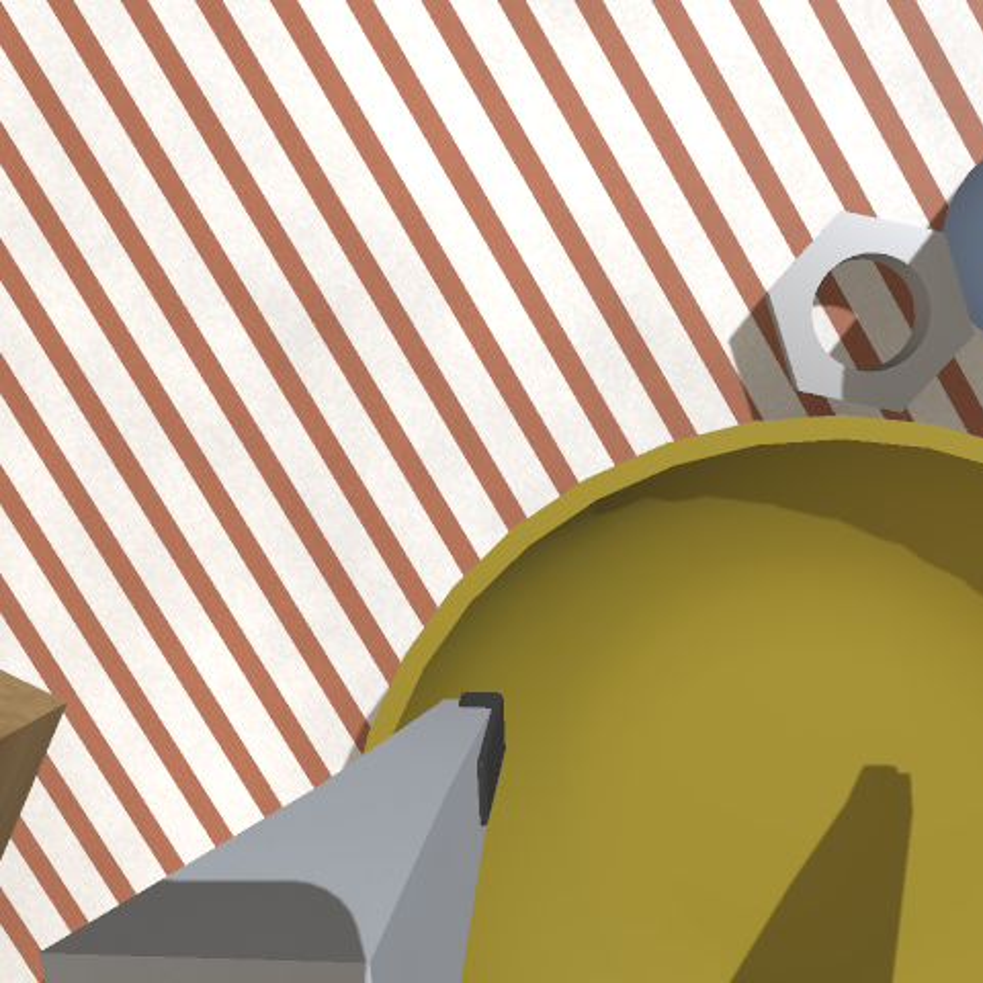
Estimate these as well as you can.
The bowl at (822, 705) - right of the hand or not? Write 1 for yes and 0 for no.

1

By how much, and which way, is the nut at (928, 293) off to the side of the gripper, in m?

0.025m right

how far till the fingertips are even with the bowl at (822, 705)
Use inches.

1.2in

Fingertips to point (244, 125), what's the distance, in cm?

11.9cm

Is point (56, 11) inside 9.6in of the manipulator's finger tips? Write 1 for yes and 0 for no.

1

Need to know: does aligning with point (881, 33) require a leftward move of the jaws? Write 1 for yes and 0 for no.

0

